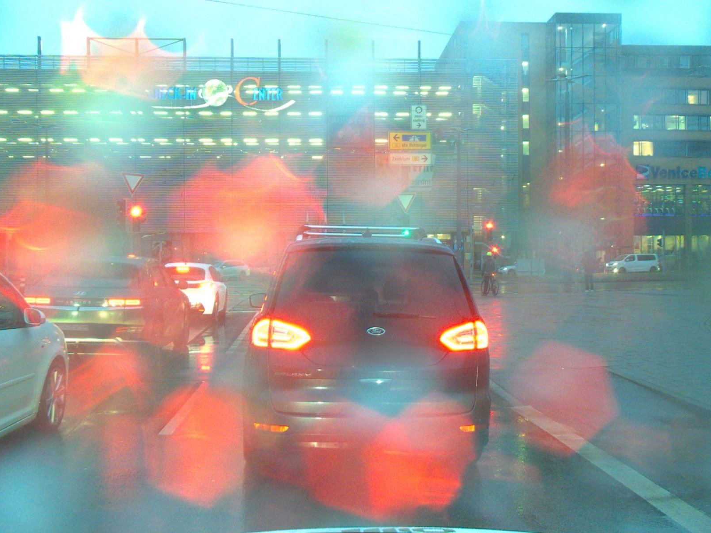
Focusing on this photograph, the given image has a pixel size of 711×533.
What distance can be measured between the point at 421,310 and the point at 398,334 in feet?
0.72

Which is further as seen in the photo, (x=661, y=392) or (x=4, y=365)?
(x=661, y=392)

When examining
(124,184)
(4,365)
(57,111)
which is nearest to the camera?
(4,365)

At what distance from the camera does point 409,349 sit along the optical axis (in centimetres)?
475

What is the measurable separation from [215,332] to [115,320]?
8137 millimetres

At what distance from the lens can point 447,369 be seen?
470 centimetres

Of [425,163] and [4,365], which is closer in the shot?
[4,365]

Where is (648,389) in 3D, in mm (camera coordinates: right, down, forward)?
(3606, 1440, 8815)

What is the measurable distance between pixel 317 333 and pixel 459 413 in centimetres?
106

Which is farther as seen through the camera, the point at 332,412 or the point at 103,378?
the point at 103,378

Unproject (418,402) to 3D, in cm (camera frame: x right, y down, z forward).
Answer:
(41, 84, 465)

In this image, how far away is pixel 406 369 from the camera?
471 centimetres

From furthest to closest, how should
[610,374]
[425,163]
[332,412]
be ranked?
1. [425,163]
2. [610,374]
3. [332,412]

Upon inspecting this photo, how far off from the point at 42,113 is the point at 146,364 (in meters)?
79.1

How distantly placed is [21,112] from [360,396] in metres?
85.8

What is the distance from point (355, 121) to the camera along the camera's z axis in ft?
88.7

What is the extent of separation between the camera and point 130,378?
9.72 metres

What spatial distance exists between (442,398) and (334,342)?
79cm

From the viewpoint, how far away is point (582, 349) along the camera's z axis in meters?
11.9

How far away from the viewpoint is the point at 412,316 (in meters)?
4.70

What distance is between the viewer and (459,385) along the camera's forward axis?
15.4ft

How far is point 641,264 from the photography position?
67503mm

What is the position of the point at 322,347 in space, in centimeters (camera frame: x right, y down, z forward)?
(-22, 51, 471)
